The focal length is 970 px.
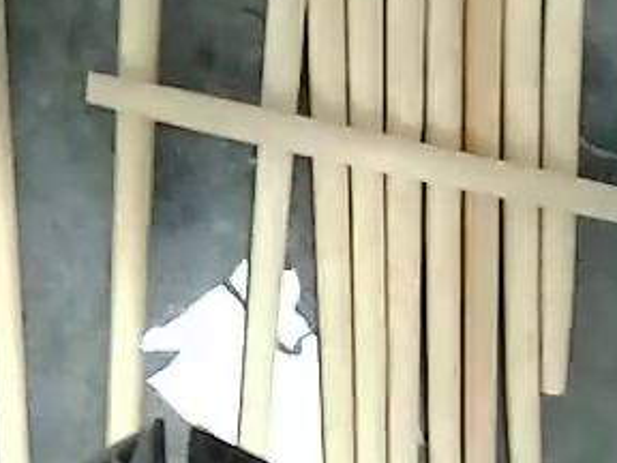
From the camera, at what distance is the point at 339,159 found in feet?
0.46

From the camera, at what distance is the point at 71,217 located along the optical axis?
14.3 centimetres

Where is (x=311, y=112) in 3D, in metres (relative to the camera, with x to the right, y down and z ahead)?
(0.000, -0.017, 0.140)

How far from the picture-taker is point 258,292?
0.507 feet

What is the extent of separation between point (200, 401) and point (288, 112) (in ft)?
0.18

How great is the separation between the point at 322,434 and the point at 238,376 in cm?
1.9

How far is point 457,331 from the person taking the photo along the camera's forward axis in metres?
0.16

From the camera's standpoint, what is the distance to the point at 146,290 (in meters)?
0.15

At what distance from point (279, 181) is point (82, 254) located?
0.03 meters

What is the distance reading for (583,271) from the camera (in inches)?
6.36

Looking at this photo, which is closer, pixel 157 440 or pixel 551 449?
pixel 157 440

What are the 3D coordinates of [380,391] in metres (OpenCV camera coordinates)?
(0.012, 0.027, 0.165)

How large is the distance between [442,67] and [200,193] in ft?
0.13

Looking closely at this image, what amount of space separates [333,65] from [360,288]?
1.51 inches

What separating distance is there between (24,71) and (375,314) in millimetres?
67

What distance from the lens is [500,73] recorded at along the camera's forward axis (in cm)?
14.3

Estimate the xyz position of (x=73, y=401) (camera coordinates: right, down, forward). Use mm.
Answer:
(-40, 29, 162)

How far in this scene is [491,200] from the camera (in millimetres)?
152

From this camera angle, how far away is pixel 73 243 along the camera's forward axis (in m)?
0.14
